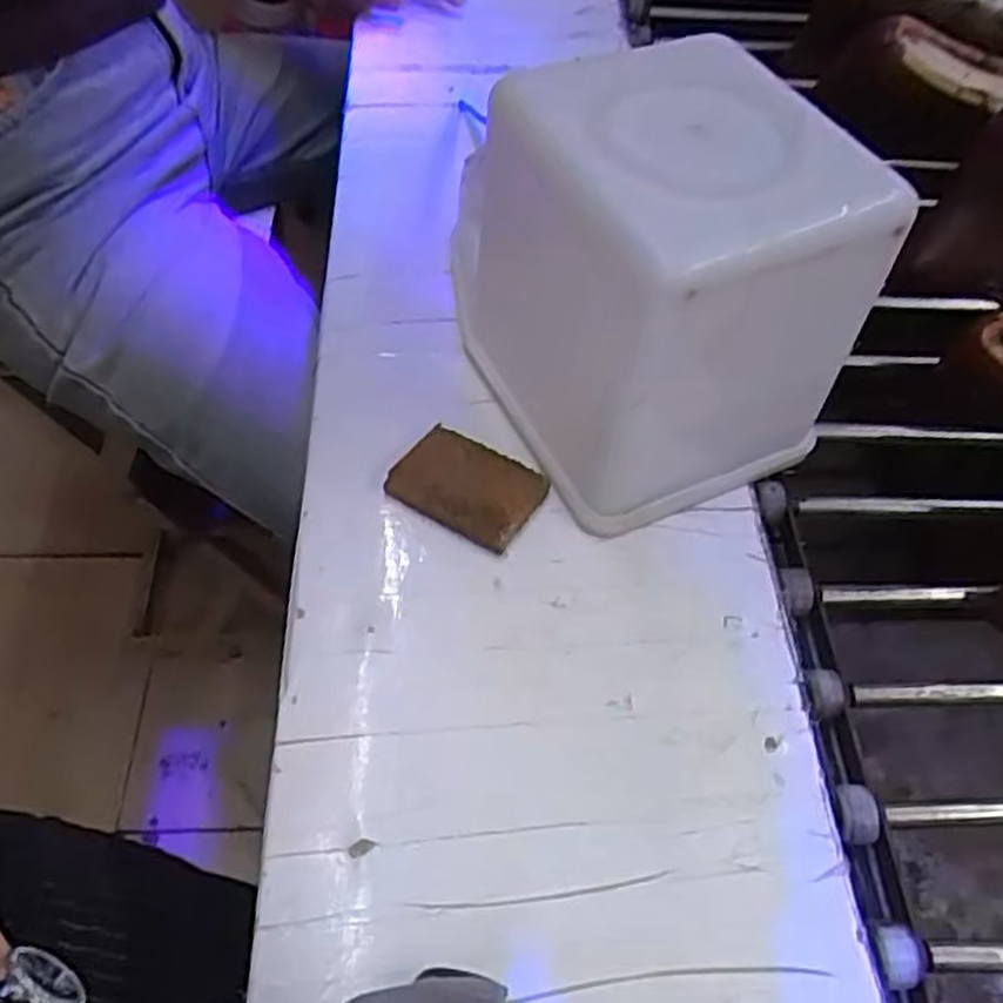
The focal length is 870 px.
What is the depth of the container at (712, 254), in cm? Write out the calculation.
Edges: (680, 37), (680, 511)
Physical size ≈ 23.1 cm
Size in pixels = 511 - 37 = 474 px
Depth = focal length × physical size / size in pixels = 870 × 23.1 / 474 = 42.4 cm
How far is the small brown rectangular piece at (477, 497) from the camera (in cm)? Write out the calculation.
Edges: (405, 453), (528, 521)
Physical size ≈ 7.1 cm
Size in pixels = √((528 - 405)² + (521 - 453)²) = 141 px
Depth = focal length × physical size / size in pixels = 870 × 7.1 / 141 = 43.8 cm
